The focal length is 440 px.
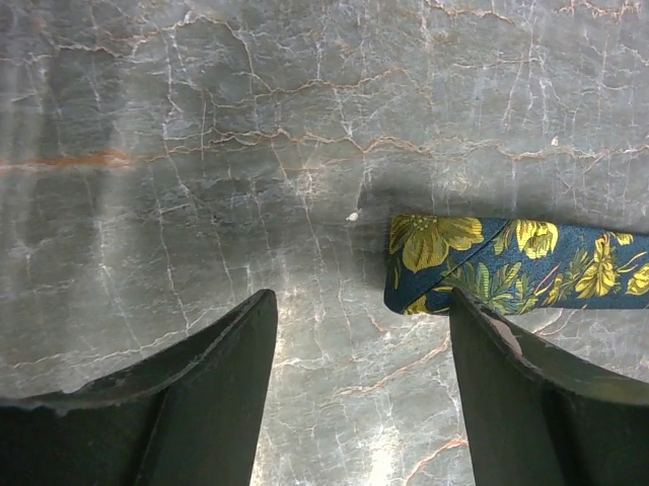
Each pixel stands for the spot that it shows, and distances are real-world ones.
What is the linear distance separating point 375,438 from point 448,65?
171 millimetres

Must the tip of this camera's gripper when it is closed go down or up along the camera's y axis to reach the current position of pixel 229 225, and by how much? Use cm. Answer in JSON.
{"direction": "up", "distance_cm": 2.5}

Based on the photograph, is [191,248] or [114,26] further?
[191,248]

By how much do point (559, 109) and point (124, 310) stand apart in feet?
0.65

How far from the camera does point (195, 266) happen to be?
0.525ft

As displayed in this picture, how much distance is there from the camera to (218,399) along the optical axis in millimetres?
92

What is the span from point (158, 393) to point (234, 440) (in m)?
0.04

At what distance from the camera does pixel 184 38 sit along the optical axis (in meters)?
0.14

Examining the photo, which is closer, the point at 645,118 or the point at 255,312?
the point at 255,312

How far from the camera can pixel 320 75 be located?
156 mm

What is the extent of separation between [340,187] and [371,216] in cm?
1.8

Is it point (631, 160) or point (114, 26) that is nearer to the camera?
point (114, 26)

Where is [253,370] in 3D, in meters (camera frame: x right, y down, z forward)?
(-0.019, 0.034, 0.118)

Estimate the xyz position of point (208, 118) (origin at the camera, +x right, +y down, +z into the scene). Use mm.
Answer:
(-38, -41, 148)

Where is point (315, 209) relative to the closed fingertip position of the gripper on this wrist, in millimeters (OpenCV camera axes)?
(-16, -32, 20)

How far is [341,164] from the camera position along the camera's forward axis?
0.547 ft

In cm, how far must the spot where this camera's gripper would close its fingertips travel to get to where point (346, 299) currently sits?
3.5

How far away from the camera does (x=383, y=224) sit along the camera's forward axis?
0.588 feet

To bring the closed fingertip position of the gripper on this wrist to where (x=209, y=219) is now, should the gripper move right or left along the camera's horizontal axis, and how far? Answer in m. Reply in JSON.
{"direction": "left", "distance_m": 0.052}

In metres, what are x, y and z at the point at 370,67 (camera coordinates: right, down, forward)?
(0.017, -0.065, 0.160)

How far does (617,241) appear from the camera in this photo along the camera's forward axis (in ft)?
0.68

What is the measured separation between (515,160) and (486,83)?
0.04m

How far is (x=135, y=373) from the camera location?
0.08 metres

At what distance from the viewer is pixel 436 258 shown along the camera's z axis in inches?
6.18

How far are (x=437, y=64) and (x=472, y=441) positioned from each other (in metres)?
0.14

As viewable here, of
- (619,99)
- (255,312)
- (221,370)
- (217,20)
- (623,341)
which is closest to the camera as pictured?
(221,370)

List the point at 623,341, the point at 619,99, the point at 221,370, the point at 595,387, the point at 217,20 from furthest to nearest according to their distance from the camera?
the point at 623,341
the point at 619,99
the point at 217,20
the point at 221,370
the point at 595,387
